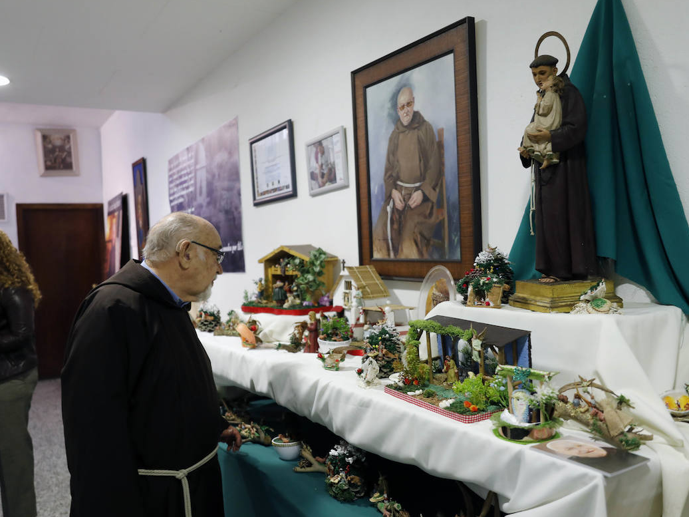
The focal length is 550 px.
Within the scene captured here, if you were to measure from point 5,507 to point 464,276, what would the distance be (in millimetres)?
3129

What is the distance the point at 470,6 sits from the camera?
2.33 metres

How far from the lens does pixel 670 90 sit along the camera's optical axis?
5.62ft

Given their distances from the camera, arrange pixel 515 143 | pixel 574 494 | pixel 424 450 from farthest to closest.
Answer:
1. pixel 515 143
2. pixel 424 450
3. pixel 574 494

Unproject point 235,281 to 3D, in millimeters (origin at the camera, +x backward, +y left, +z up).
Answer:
(-4685, 943, -196)

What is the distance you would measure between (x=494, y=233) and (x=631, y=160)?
65cm

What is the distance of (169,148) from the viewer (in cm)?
582

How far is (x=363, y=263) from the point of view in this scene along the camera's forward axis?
9.86 feet

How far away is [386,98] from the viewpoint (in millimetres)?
2769

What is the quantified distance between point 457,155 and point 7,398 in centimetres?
292

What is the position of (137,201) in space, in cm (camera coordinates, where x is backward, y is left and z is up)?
(-677, 258, 70)

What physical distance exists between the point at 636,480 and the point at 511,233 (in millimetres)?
1156

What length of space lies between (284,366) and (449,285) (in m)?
0.76

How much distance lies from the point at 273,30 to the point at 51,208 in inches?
228

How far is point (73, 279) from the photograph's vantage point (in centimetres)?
829

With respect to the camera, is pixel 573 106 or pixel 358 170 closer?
pixel 573 106

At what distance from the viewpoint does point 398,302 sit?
282 cm

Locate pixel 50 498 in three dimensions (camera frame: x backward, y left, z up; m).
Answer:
(-3.83, 2.11, -1.73)

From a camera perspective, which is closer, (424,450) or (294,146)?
(424,450)

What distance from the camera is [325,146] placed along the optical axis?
3.31 meters

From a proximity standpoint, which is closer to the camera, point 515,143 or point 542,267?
point 542,267

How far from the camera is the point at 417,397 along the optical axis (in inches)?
66.9

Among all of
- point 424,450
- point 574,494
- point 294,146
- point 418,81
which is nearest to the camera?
point 574,494
